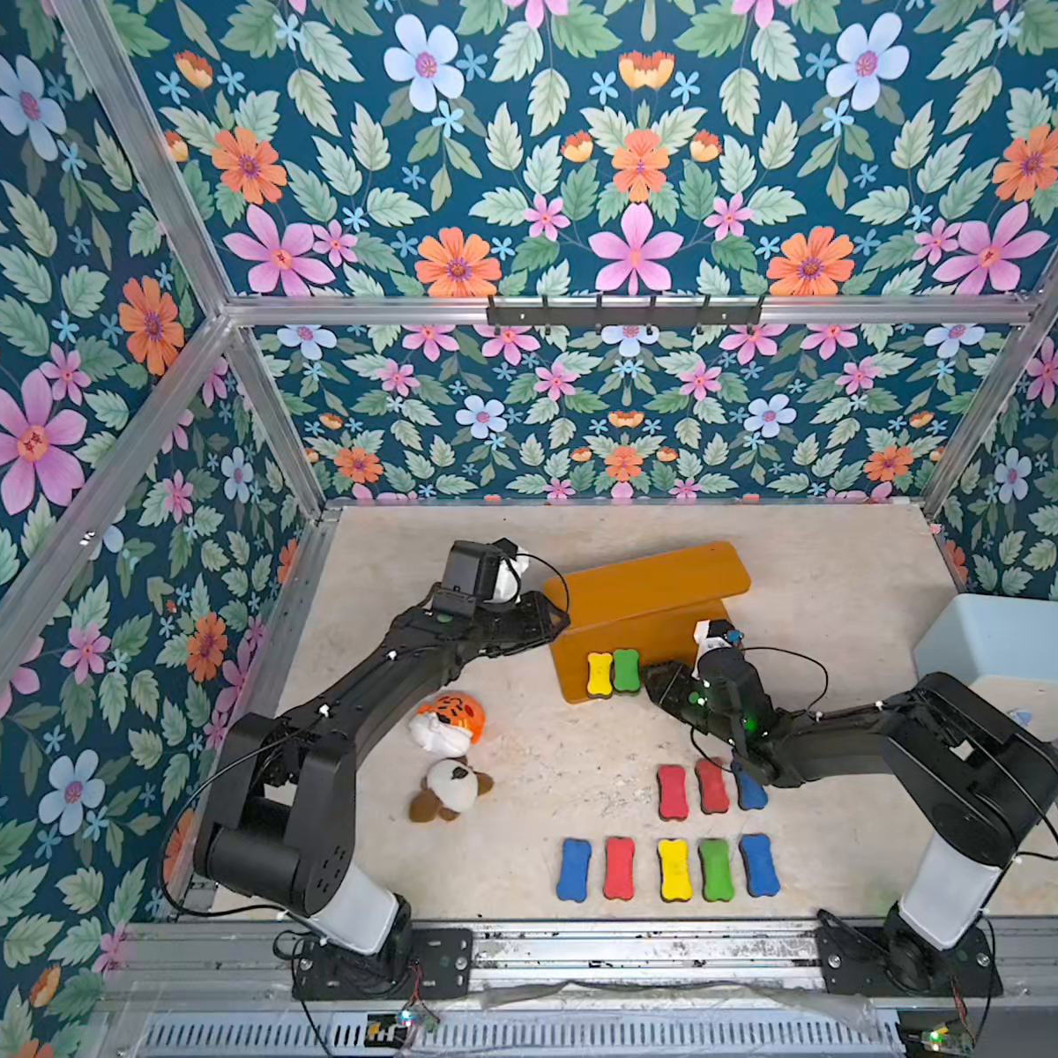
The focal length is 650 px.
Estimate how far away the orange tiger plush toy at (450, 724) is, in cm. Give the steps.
True size: about 9.0 cm
Edges: (426, 749), (474, 700)
Size in the image = sqrt((474 - 426)^2 + (749 - 700)^2) = 69 px
Distance = focal length * true size / size in the image = 650 * 9.0 / 69 = 84.8 cm
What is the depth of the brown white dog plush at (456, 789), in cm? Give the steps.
True size: about 9.1 cm
Edges: (422, 789), (491, 789)
Size in the image = 491 - 422 = 69 px
Distance = focal length * true size / size in the image = 650 * 9.1 / 69 = 85.7 cm
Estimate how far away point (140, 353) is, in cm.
81.4
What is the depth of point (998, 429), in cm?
108.2
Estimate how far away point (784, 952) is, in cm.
76.4
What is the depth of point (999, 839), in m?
0.465
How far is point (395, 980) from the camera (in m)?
0.671
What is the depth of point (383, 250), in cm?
89.7
